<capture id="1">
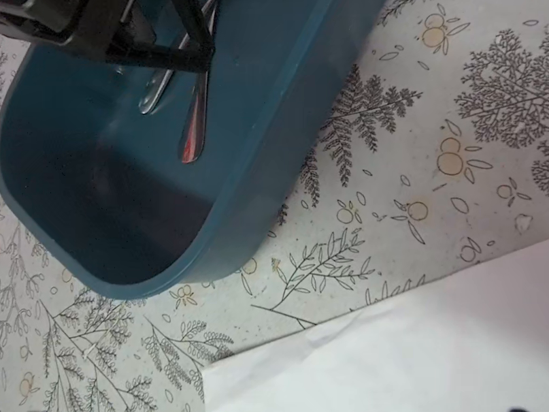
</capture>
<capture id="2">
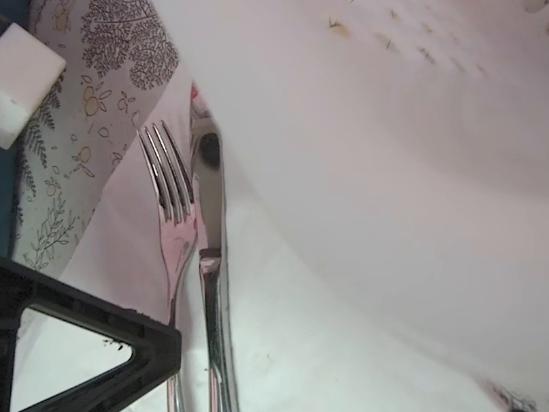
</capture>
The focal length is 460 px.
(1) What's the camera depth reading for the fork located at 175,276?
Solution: 0.198m.
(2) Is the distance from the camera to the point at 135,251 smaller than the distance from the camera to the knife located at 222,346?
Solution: No.
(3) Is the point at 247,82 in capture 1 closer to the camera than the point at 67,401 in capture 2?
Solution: No.
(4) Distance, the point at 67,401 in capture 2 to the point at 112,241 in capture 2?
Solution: 0.083m.
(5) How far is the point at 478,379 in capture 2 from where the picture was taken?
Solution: 0.134m.
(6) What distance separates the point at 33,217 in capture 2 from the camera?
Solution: 0.264m.
